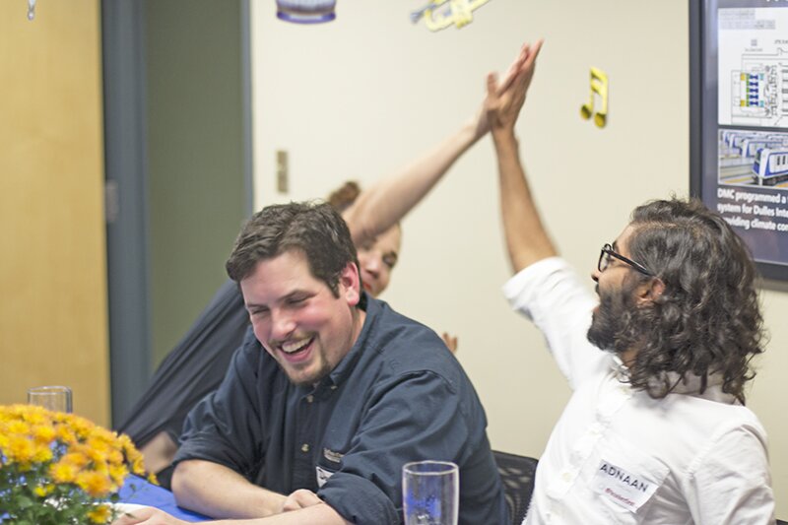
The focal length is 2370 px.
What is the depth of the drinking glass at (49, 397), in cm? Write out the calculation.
Opposite edges: (27, 398), (72, 398)
True size ≈ 7.4 cm
Size in pixels = 72 - 27 = 45 px
Distance = focal length * true size / size in pixels = 2370 * 7.4 / 45 = 389.7 cm
